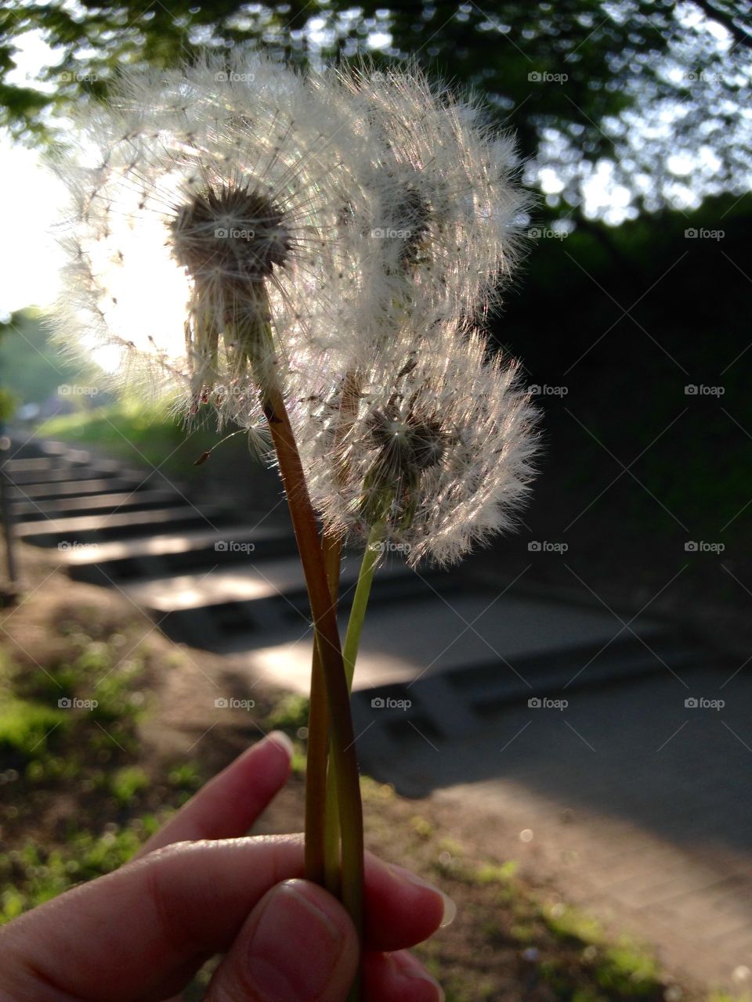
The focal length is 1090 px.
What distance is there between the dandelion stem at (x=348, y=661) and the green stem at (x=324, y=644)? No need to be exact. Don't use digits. Ten millimetres
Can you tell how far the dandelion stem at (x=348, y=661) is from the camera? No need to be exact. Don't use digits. One hundred fifty-three millimetres
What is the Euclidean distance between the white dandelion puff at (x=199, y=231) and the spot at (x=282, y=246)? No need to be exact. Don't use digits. Eleven millimetres
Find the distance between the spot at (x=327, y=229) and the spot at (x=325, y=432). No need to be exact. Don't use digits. Twenty-nine millimetres
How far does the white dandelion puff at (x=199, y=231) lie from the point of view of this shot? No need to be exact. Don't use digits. One hundred thirty-nine millimetres
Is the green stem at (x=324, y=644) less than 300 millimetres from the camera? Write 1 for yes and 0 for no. 1
